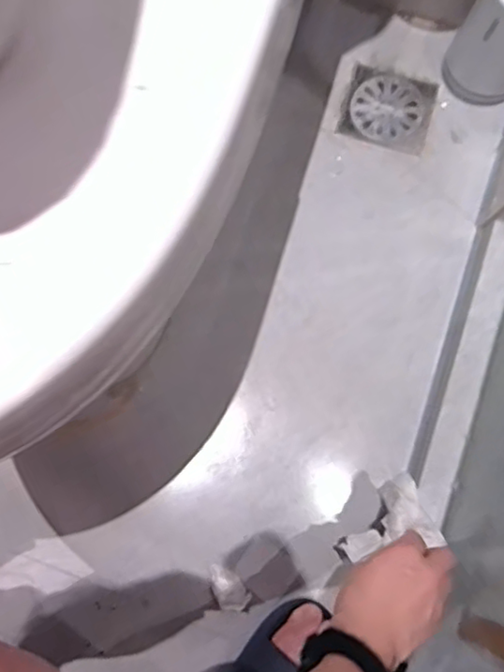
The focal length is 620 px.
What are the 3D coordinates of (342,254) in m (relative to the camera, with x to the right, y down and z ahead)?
(0.100, -0.091, 0.727)

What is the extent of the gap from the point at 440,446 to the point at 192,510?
0.874 ft

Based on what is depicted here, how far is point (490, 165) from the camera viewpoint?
2.551ft

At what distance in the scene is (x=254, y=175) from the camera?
72.6 centimetres

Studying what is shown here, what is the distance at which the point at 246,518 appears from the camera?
25.78 inches

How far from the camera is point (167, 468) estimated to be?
0.658 m

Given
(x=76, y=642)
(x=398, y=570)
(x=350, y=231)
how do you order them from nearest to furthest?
(x=398, y=570) < (x=76, y=642) < (x=350, y=231)

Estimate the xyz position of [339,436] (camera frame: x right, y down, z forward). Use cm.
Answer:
(9.1, 10.8, 67.5)

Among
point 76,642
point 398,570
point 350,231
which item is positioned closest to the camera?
point 398,570

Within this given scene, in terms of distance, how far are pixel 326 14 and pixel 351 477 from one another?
1.854ft

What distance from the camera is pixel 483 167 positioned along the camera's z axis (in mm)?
776

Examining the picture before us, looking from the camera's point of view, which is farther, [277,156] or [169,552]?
[277,156]

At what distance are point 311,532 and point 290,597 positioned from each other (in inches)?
2.70

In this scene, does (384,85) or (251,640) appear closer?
(251,640)

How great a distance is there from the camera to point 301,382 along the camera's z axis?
0.681 meters

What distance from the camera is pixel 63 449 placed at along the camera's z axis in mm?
641

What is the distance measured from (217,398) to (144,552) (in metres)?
0.181

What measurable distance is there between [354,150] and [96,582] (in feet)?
1.884

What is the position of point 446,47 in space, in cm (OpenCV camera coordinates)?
(23.3, -35.2, 81.1)

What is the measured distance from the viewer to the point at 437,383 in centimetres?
68.7

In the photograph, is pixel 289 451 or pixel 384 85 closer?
pixel 289 451

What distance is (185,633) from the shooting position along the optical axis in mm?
625

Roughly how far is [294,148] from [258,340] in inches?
9.43
